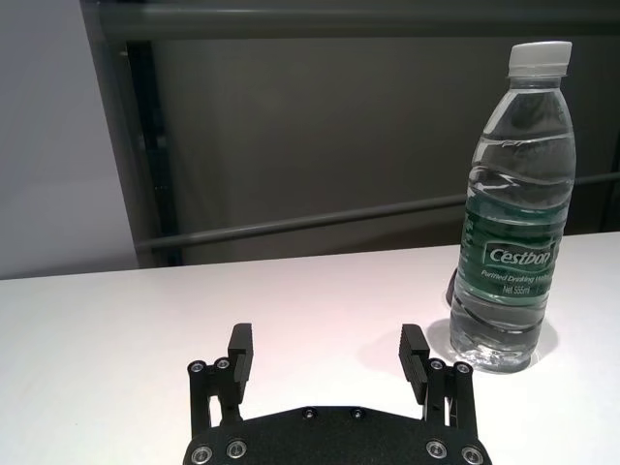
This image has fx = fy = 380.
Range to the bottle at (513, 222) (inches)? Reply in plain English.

The distance from the camera to the bottle at (513, 222) is 9.4 in.

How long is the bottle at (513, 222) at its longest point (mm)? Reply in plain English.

The estimate for the length of the bottle at (513, 222) is 222 mm.

